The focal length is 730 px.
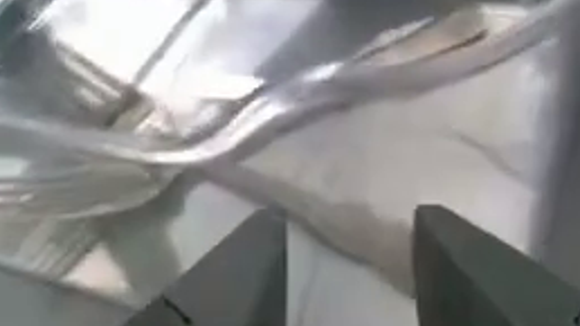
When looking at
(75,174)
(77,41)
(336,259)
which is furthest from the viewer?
(77,41)

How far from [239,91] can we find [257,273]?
0.159 m

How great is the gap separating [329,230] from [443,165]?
3.6 centimetres

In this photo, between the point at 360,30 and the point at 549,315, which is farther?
the point at 360,30

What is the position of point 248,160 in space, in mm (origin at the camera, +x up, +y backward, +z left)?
(1, -210, 12)

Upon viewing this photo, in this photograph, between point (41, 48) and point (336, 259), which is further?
point (41, 48)

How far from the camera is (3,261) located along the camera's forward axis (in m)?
0.213

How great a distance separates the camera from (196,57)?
252 mm

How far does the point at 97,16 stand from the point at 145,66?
45 millimetres

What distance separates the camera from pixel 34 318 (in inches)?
7.82

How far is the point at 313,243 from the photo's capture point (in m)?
0.192

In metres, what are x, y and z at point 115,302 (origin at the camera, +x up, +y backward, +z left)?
(-0.036, -0.195, 0.046)

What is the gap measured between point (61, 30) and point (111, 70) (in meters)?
0.042

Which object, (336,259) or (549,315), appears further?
(336,259)

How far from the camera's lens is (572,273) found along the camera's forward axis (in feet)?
0.559

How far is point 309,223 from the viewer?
19.4 cm

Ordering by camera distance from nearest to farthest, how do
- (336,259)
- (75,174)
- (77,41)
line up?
(336,259)
(75,174)
(77,41)

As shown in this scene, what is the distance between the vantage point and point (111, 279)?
0.200 meters

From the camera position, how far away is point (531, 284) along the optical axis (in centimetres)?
8.0

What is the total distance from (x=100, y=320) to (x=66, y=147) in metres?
0.065

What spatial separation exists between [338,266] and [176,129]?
0.245ft

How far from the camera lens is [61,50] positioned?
27.5cm

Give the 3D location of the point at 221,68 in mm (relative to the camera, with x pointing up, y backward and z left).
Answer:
(32, -245, 23)
